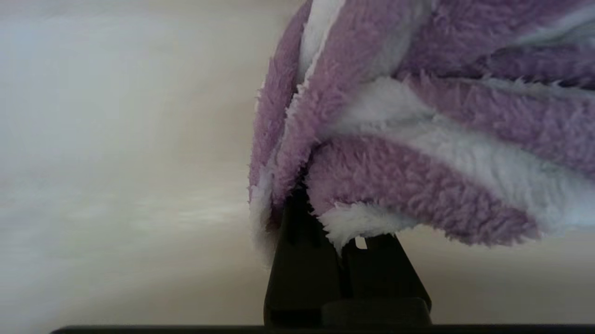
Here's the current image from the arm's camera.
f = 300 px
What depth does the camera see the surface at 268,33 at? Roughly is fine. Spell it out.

fourteen centimetres

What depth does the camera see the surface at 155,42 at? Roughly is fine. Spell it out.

fifteen centimetres

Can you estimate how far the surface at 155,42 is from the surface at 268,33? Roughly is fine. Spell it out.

six centimetres

